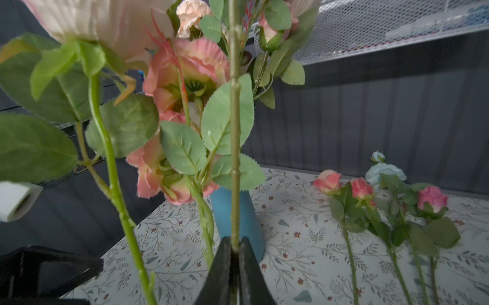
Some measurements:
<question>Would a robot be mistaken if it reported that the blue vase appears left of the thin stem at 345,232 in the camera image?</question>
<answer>No</answer>
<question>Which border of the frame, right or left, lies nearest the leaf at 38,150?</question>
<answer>Left</answer>
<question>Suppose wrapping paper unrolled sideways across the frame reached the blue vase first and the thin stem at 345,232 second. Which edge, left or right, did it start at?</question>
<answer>Left</answer>
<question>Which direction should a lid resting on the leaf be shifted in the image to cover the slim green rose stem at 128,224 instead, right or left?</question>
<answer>Right</answer>
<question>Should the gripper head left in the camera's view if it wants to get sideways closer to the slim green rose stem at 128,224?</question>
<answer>Yes</answer>
